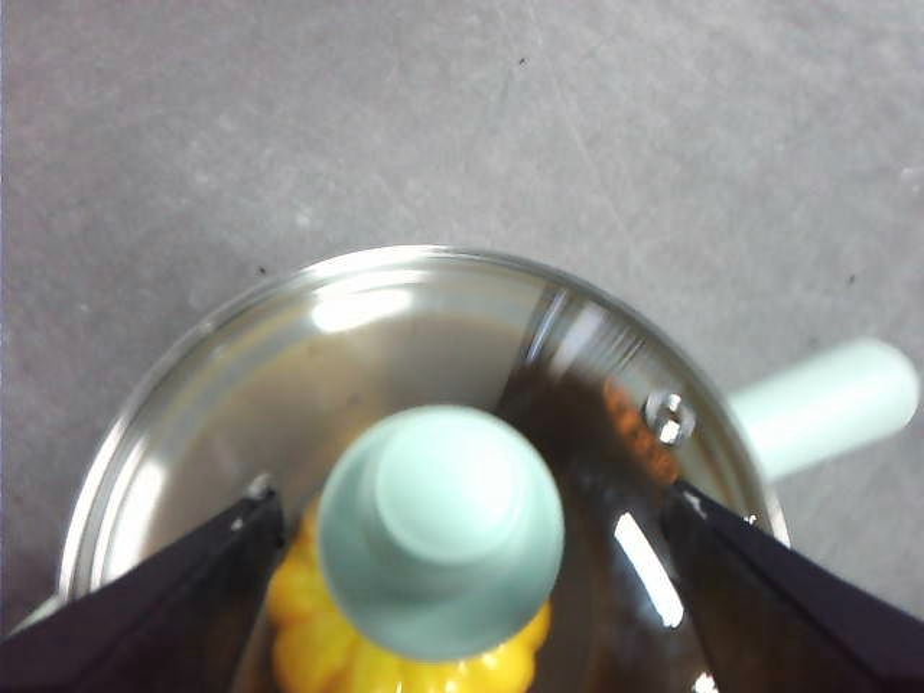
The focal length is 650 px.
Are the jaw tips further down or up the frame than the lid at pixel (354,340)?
down
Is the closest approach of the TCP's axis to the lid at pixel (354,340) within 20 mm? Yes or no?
no
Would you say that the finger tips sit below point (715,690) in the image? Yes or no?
no
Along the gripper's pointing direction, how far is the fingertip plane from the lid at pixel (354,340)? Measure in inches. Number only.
2.2
